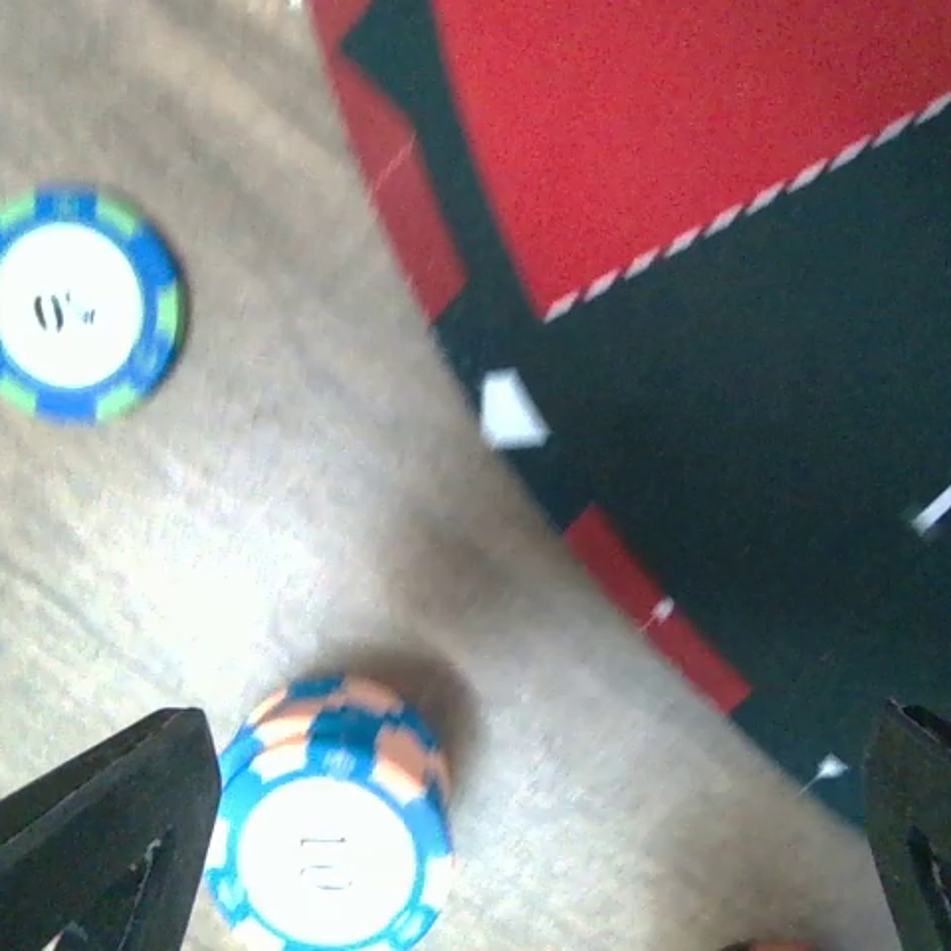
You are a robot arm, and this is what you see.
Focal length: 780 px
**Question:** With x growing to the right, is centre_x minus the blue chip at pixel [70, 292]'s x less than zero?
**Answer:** no

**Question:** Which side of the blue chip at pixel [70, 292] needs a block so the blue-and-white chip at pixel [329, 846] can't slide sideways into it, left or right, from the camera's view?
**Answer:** right

